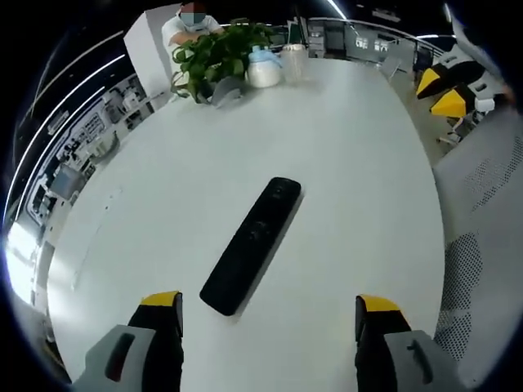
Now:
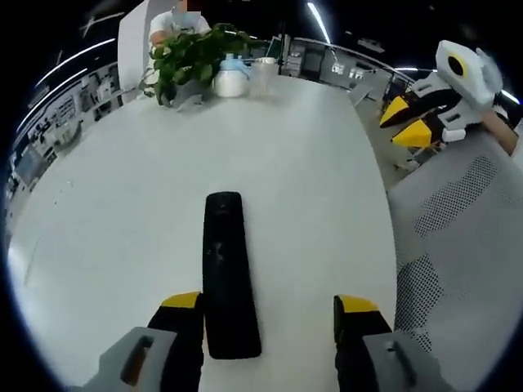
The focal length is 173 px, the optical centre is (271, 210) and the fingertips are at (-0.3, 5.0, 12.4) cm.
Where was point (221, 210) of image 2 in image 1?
[276, 194]
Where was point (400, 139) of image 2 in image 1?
[437, 109]
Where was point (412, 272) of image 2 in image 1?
[456, 250]
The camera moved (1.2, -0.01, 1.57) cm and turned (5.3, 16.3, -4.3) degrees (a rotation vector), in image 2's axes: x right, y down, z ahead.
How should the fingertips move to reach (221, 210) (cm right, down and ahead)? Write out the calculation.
Match in image 1: (276, 194)
Lens distortion: too large to triangulate
Estimated depth ~ 15.9 cm
Right of the camera = (x - centre x) * depth / focal length = (221 - 271) * 15.9 / 173 = -4.6 cm
Down from the camera = (y - centre y) * depth / focal length = (210 - 210) * 15.9 / 173 = 0.0 cm
From the fingertips = (right, down, depth) - fingertips = (-4.6, 0.0, 15.9) - (-0.3, 5.0, 12.4) = (-4.3, -5.0, 3.5) cm
Would the fingertips close on that exact spot? no
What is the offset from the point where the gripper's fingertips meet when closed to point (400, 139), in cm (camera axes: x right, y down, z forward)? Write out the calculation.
Match in image 1: (437, 109)
Lens distortion: too large to triangulate
Estimated depth ~ 13.4 cm
Right of the camera ~ 13.7 cm
Down from the camera ~ -7.5 cm
From the fingertips = (right, down, depth) - fingertips = (13.7, -7.5, 13.4) - (-0.3, 5.0, 12.4) = (14.0, -12.5, 1.0) cm
Would the fingertips close on that exact spot? no
